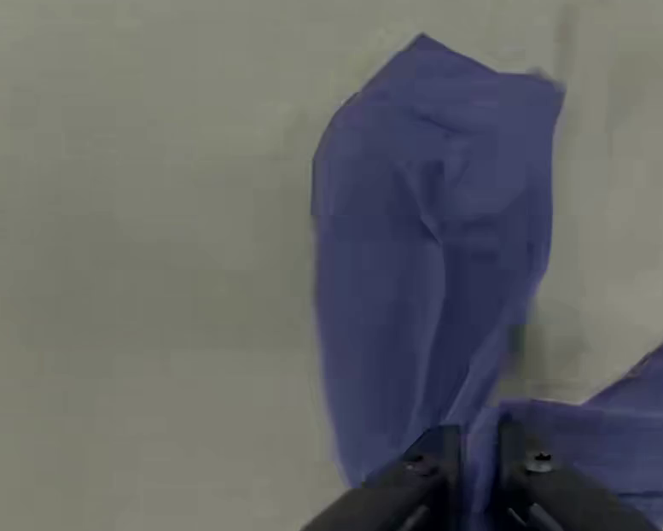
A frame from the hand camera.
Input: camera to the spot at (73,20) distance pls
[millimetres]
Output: Approx. 289 millimetres
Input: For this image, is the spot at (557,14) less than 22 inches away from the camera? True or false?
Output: True
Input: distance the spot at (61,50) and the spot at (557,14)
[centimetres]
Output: Approx. 32.0 centimetres
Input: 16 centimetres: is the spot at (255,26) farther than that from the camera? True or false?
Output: True
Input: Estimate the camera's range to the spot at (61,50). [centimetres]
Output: Approx. 27.7 centimetres
